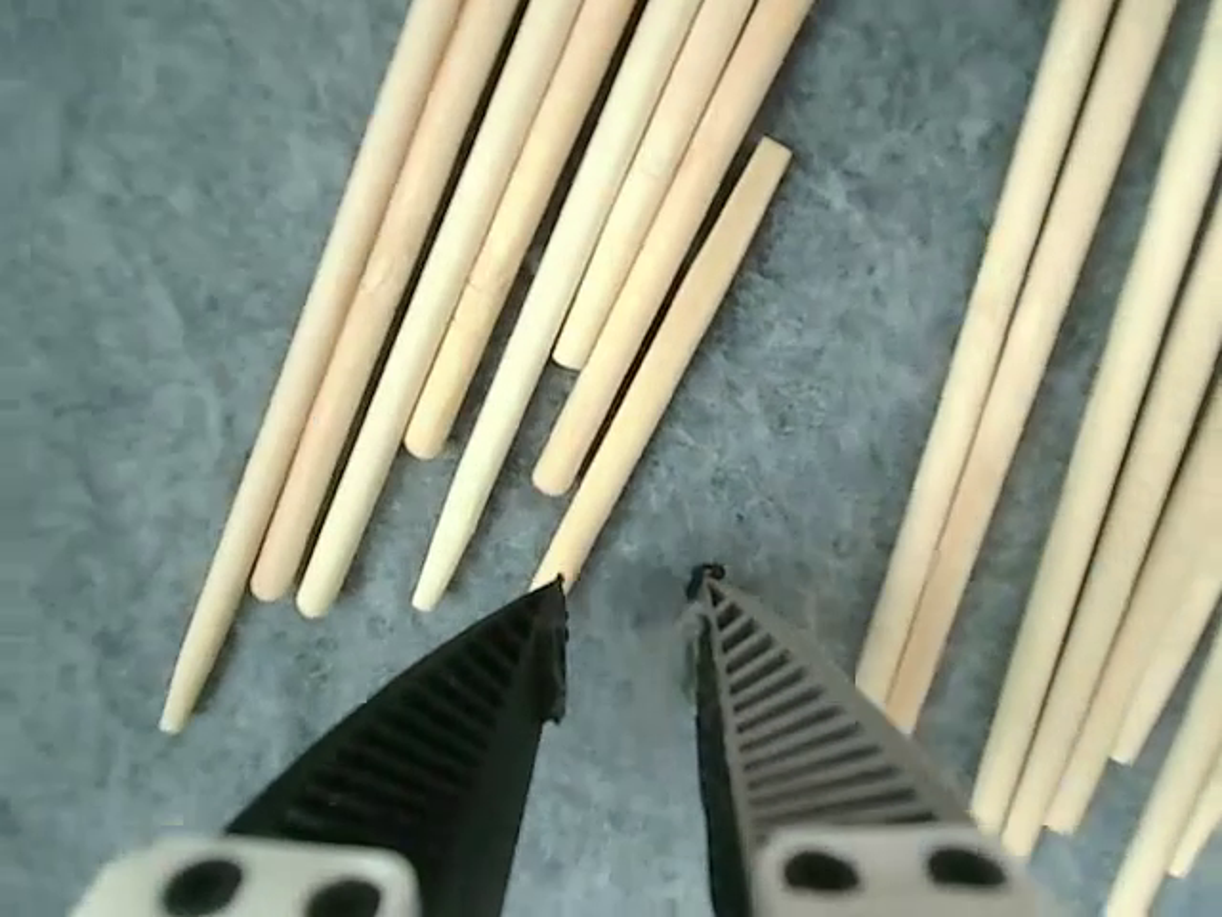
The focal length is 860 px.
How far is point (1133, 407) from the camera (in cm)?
11.7
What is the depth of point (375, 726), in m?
0.096
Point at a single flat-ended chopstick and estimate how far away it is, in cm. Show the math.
Pixel: (659, 365)
Edges: (557, 574), (777, 144)
Size in pixels = sqrt((777 - 557)^2 + (574 - 144)^2) = 483 px
Real size ≈ 6.7 cm
Distance from the camera = focal length * real size / size in pixels = 860 * 6.7 / 483 = 11.9 cm
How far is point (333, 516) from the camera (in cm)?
12.8
